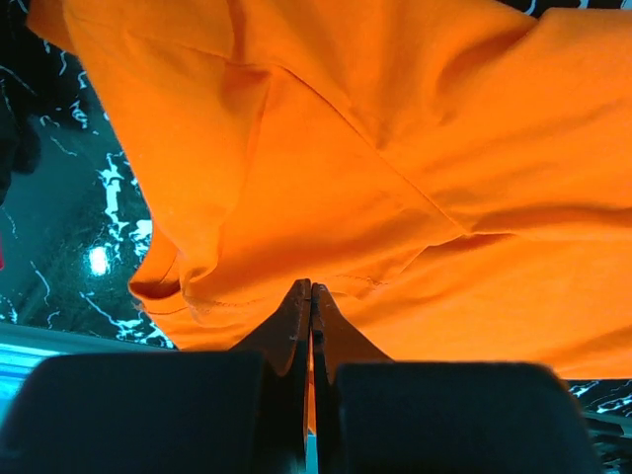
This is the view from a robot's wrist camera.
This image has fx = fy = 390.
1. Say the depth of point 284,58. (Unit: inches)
5.9 inches.
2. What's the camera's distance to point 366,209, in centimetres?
19.9 centimetres.
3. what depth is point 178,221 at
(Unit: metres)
0.194 metres.
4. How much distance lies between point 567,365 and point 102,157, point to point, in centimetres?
39.6 centimetres.
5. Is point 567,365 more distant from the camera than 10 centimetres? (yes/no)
Yes.
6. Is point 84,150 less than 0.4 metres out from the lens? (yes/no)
Yes.
